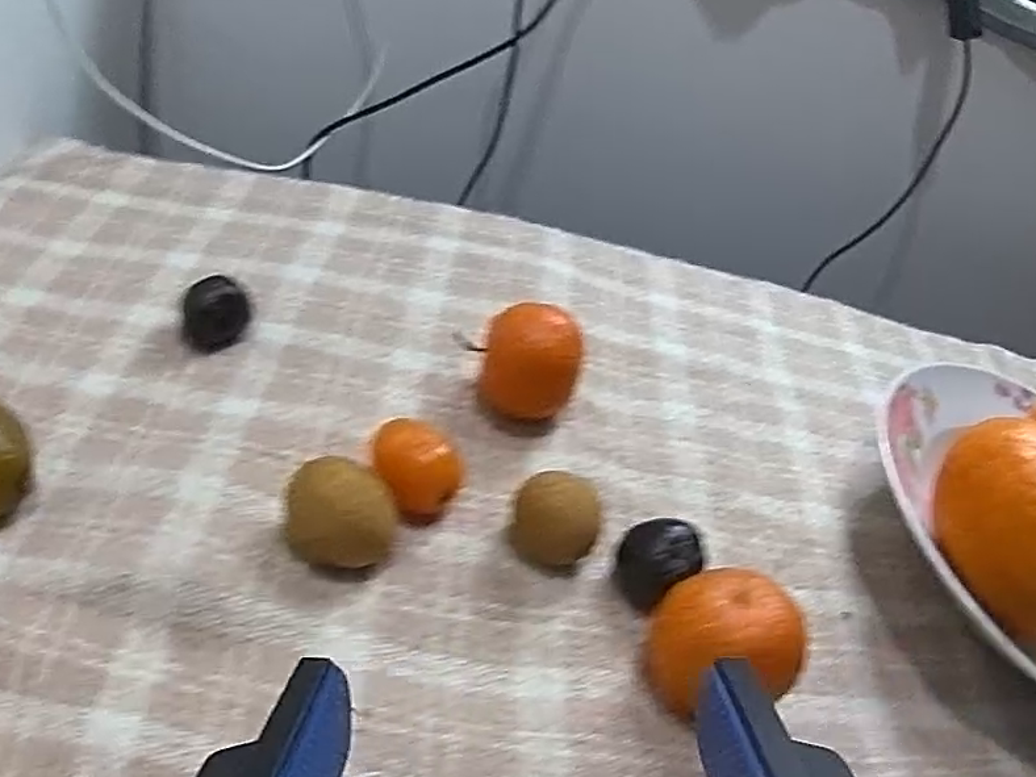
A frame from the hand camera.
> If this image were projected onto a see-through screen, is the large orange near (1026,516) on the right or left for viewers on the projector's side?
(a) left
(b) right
b
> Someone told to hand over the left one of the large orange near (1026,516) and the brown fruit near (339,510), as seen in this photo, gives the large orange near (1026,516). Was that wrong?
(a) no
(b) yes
b
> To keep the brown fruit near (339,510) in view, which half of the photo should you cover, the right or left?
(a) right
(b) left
a
